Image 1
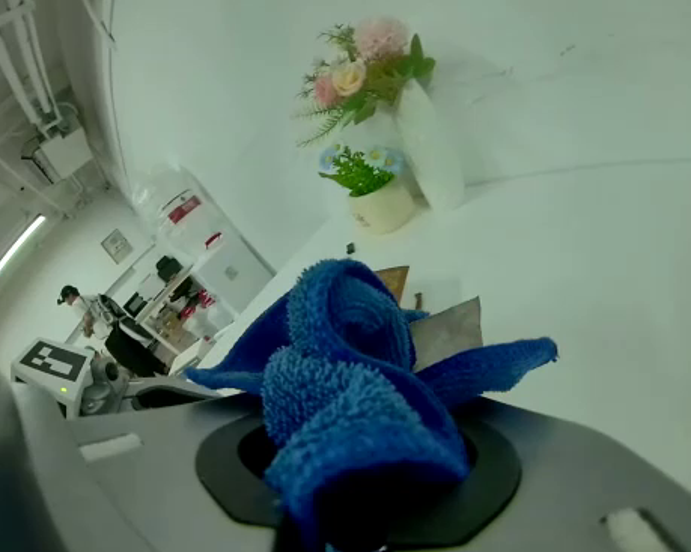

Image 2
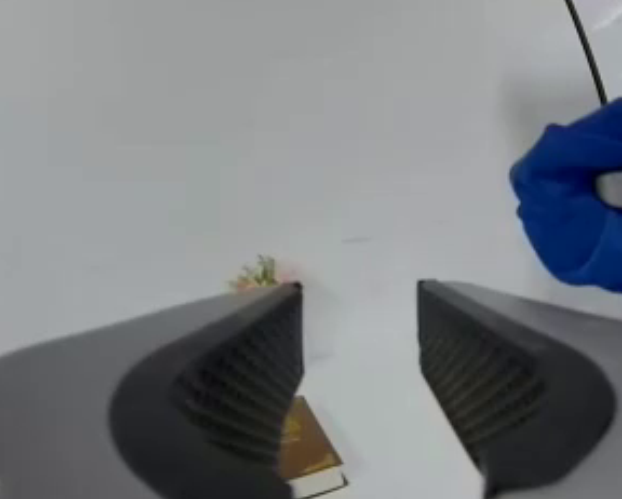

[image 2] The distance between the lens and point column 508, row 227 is 922 mm.
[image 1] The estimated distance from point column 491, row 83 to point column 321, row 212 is 511 mm.
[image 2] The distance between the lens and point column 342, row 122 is 877 mm.
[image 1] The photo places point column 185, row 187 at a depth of 953 mm.
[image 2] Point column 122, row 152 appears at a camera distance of 860 mm.
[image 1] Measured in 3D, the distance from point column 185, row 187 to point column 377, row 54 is 1132 mm.
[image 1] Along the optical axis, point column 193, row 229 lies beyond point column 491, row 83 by 772 mm.
